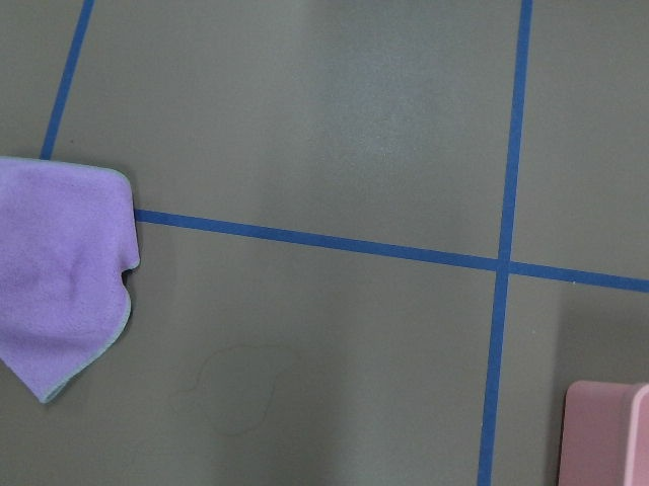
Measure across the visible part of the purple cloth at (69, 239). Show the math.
Actual size ≈ 16.9 cm
Opposite edges: (69, 164), (69, 379)
Apparent size = 379 - 164 = 215 px
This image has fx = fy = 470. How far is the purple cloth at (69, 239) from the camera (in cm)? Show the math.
Distance from the camera = focal length × actual size / apparent size = 470 × 16.9 / 215 = 36.9 cm
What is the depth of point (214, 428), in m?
0.366
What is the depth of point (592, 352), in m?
0.365
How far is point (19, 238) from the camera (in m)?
0.334
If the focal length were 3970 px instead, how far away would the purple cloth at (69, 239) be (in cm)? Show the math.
Distance from the camera = focal length × actual size / apparent size = 3970 × 16.9 / 215 = 312.1 cm
